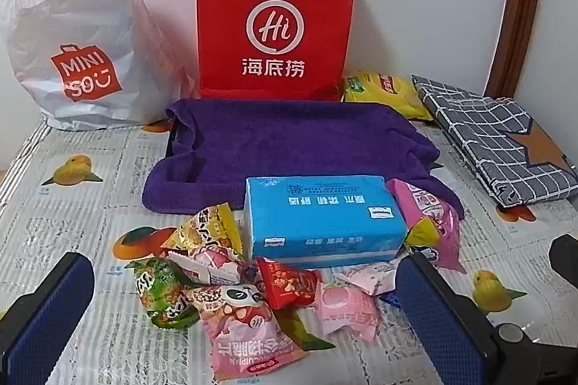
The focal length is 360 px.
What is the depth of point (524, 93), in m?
0.64
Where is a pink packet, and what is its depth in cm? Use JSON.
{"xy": [341, 305], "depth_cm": 28.3}
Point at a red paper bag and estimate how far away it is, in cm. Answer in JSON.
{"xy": [273, 7], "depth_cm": 48.9}
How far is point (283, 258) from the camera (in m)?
0.33
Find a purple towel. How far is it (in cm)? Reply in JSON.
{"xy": [223, 143], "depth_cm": 52.3}
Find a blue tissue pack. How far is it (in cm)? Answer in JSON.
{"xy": [296, 220], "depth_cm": 32.8}
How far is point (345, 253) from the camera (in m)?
0.34
